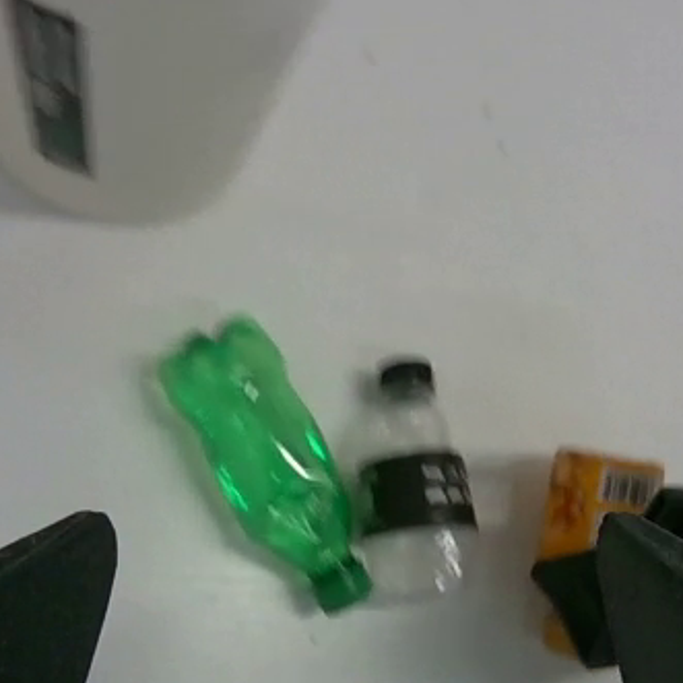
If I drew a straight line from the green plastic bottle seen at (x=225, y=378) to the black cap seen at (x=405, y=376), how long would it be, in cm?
about 11 cm
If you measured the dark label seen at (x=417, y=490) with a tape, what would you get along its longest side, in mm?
about 56 mm
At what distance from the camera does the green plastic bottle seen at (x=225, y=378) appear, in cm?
about 41 cm
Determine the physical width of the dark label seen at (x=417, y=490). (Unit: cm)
about 4 cm
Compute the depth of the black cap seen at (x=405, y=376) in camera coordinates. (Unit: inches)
about 18 in
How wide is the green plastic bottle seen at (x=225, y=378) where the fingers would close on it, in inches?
about 2 in
